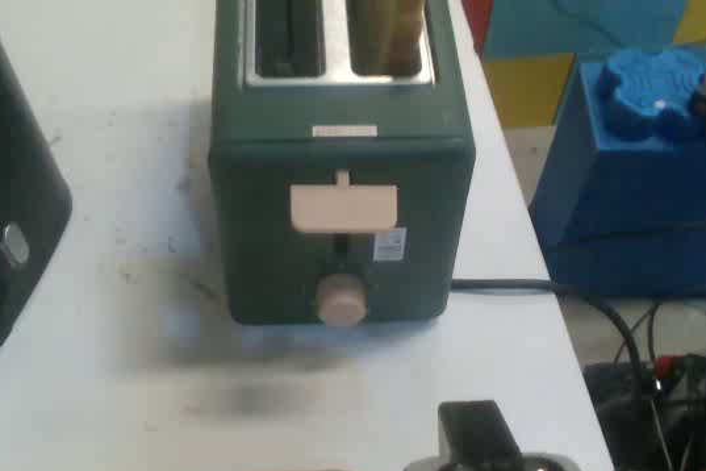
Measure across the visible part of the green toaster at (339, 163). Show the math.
Physical span ≈ 12.3 cm
Opposite edges: (209, 163), (473, 163)
Span in the image = 473 - 209 = 264 px
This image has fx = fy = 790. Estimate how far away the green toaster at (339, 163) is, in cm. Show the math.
Distance from the camera = focal length × physical span / span in the image = 790 × 12.3 / 264 = 36.8 cm
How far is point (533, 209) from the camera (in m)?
1.171
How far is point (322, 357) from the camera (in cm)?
47.7
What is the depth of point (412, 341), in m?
0.484
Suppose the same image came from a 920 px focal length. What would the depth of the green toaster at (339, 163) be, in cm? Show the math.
Distance from the camera = focal length × physical span / span in the image = 920 × 12.3 / 264 = 42.9 cm
